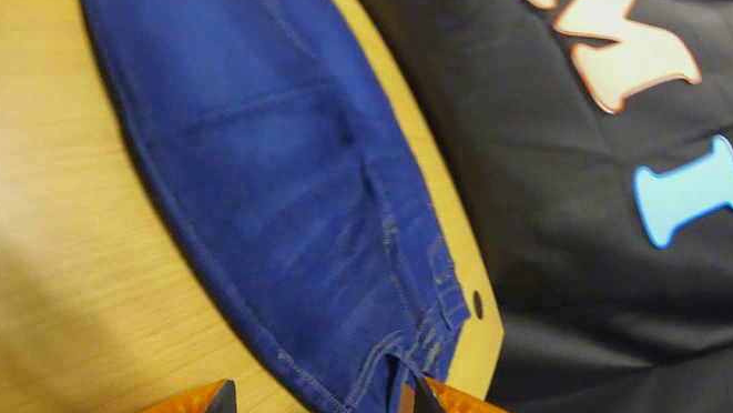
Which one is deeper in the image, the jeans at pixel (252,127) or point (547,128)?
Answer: point (547,128)
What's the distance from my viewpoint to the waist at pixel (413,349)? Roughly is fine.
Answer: 31 centimeters
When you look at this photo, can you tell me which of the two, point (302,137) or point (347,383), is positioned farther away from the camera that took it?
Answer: point (302,137)
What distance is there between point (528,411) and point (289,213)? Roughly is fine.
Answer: 84 centimeters
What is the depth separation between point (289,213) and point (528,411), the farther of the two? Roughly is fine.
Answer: 43 centimeters
